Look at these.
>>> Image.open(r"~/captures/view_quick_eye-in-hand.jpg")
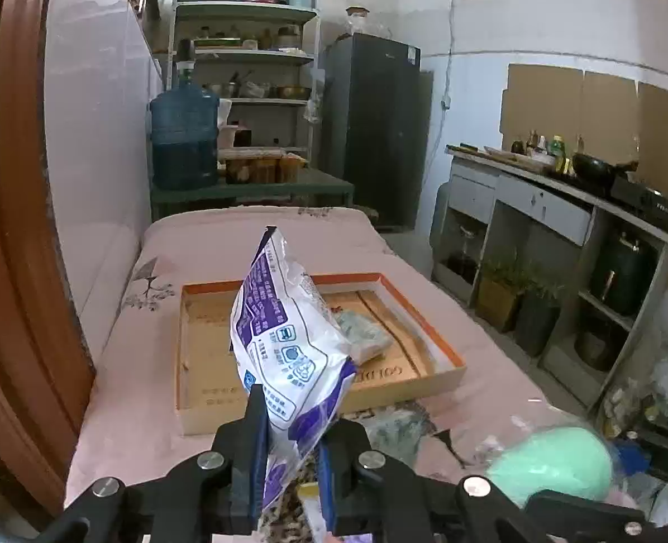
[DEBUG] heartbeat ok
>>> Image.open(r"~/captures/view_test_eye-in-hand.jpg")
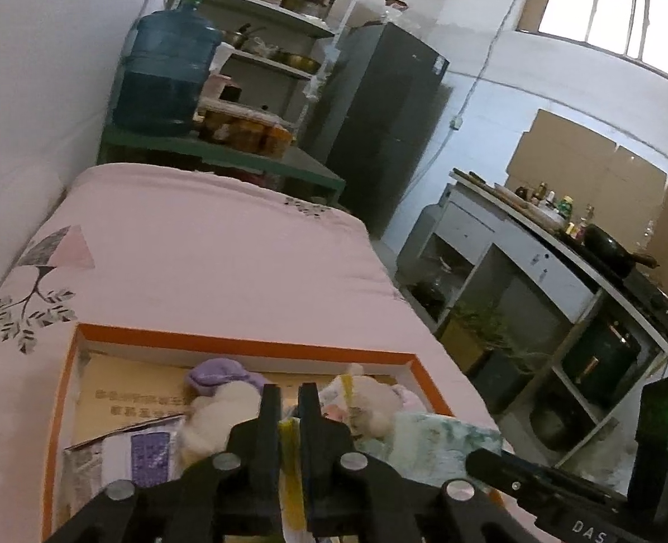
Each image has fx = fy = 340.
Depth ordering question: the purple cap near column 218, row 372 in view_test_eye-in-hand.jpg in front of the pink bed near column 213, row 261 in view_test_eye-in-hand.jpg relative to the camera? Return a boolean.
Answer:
true
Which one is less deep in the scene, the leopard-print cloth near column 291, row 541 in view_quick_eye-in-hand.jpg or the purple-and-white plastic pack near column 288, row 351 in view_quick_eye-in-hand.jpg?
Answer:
the purple-and-white plastic pack
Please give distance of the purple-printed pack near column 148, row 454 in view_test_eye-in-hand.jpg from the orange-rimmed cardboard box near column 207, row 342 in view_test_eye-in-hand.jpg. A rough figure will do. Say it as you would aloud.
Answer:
eleven centimetres
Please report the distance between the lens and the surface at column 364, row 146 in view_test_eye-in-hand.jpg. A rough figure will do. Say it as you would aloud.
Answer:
two hundred seventeen centimetres
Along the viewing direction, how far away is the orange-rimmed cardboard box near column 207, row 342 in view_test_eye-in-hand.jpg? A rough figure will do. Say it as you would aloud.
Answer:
twenty-three centimetres
